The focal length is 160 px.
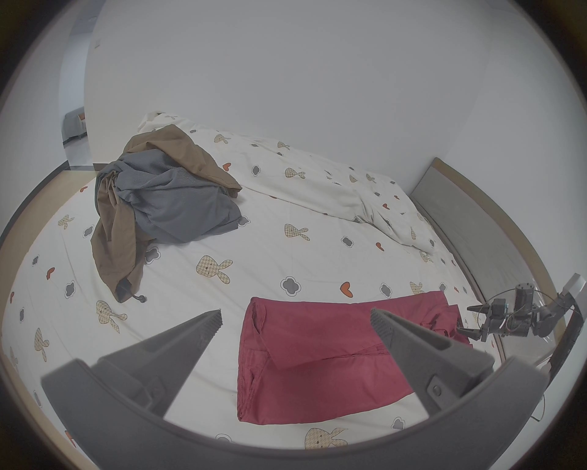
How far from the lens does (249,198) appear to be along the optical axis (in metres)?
0.535

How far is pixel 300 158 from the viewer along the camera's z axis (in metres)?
0.805

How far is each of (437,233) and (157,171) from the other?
4.778 ft

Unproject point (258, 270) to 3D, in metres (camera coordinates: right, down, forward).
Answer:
(-0.078, 0.079, 0.352)

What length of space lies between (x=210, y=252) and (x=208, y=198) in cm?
12.5

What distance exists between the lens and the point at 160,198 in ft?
0.805

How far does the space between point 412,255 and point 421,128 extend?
0.944 m

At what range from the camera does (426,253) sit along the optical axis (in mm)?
617

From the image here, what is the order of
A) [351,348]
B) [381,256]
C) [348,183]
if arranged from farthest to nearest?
[348,183]
[381,256]
[351,348]

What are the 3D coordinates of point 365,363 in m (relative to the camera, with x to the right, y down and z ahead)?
(0.139, 0.244, 0.238)

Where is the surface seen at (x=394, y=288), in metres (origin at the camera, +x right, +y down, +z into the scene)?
(0.313, 0.162, 0.423)

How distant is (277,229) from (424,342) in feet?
1.420

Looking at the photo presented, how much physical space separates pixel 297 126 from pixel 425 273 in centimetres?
98.8

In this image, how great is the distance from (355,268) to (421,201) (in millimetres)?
1139

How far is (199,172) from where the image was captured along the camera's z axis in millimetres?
303

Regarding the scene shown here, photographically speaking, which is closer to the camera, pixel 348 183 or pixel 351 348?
pixel 351 348

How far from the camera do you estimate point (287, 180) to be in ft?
1.925

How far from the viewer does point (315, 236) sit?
0.487m

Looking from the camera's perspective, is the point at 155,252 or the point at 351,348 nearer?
the point at 351,348

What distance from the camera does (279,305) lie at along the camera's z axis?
0.967 ft

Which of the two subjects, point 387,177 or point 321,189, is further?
point 387,177

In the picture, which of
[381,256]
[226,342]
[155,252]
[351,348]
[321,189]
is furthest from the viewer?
[321,189]

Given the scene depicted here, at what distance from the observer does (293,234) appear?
1.530 ft
